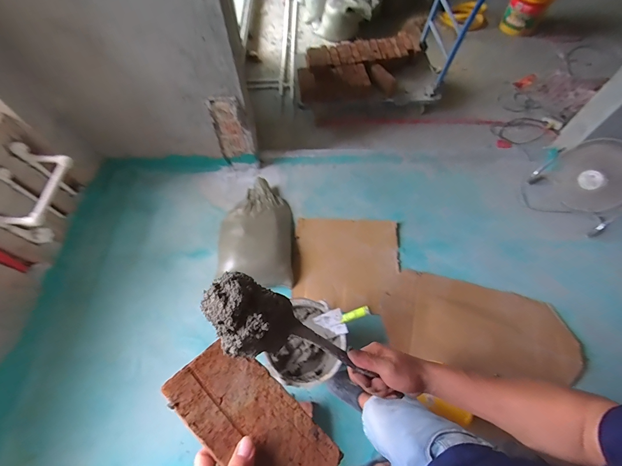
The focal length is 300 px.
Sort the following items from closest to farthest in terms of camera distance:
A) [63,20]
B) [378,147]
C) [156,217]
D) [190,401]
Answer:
1. [190,401]
2. [63,20]
3. [156,217]
4. [378,147]

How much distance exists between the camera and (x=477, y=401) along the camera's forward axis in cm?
42.7

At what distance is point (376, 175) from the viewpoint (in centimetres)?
167.9

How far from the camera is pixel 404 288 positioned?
4.896 feet

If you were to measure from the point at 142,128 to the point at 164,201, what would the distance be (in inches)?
16.38

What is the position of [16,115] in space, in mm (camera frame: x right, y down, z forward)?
(-1181, -472, 1215)

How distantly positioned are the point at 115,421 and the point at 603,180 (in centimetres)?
250.1

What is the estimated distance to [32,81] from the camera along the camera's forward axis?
3.879 ft

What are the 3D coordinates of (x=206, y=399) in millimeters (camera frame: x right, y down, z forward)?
(-125, 199, 362)

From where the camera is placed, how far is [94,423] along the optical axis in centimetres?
123.5

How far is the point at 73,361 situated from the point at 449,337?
166.0cm

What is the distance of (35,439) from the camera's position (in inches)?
45.82

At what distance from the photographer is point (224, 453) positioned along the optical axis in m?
0.334

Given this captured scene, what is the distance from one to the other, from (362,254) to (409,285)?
0.276 metres

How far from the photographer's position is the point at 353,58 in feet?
6.393

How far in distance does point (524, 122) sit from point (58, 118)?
2.675 meters

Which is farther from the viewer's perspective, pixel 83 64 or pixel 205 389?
pixel 83 64

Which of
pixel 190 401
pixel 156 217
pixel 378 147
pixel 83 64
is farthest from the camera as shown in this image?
pixel 378 147

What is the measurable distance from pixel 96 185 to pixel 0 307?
716 mm

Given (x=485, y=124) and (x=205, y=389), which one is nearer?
(x=205, y=389)

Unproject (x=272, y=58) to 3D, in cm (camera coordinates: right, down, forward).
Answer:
(-29.9, -136.2, 236.0)

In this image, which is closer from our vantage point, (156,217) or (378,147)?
(156,217)

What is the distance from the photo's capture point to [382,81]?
188.2cm
